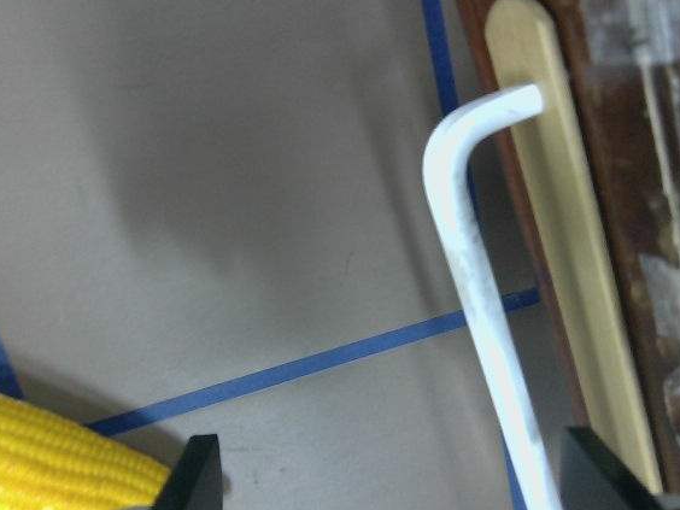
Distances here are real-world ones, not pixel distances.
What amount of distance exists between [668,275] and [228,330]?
0.200m

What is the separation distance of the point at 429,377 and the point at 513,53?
0.634ft

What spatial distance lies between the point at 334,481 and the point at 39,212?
0.211m

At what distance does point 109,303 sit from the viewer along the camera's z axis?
27.3 centimetres

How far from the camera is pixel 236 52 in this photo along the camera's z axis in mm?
261

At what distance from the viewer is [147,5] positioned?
0.816 feet

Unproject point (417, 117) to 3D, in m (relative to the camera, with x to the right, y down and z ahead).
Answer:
(0.040, -0.070, 0.284)

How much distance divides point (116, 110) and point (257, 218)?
0.267 ft

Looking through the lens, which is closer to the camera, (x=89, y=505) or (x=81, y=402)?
(x=89, y=505)

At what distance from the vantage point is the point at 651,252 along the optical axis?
0.169 metres

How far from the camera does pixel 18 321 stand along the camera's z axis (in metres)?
0.268

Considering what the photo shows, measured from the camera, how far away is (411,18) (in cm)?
27.3

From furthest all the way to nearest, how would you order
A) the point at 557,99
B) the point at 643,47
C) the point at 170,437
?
the point at 170,437 > the point at 557,99 > the point at 643,47

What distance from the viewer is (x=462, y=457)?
1.100 ft

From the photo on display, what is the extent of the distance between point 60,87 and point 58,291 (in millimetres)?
95

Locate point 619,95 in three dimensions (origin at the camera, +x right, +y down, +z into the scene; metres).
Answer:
(0.079, -0.045, 0.158)

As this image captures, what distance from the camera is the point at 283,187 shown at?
0.912 ft

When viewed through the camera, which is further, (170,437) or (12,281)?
(170,437)

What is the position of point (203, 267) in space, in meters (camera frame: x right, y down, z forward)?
(-0.068, 0.006, 0.278)

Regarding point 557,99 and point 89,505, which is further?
point 89,505

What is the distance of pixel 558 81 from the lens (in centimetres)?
16.9

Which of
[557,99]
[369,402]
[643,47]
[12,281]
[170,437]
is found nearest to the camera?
[643,47]

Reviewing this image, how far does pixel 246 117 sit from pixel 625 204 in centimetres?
17.2
